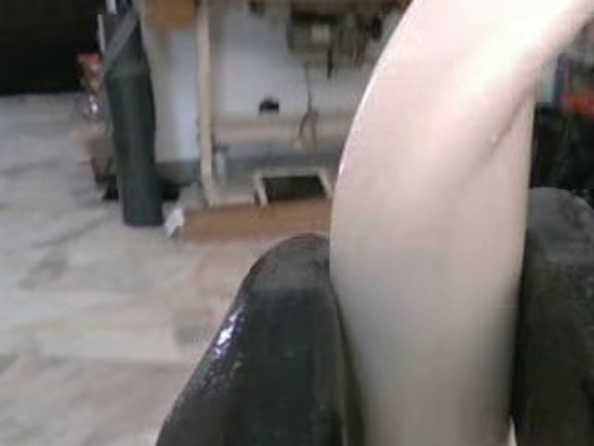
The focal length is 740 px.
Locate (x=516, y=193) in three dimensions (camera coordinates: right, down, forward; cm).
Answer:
(2.1, -0.3, 7.1)

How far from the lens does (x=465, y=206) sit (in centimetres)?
6.8

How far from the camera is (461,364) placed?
0.251 feet

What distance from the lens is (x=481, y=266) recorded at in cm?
7.1

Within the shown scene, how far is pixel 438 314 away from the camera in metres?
0.073

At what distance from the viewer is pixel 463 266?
0.071m

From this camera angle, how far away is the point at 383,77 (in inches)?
2.80

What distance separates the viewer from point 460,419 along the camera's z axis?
0.080 metres

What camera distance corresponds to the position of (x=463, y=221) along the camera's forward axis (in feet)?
0.225

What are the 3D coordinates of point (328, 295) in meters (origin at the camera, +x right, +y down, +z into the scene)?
(0.003, 0.008, 0.077)

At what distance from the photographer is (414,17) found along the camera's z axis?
0.228ft
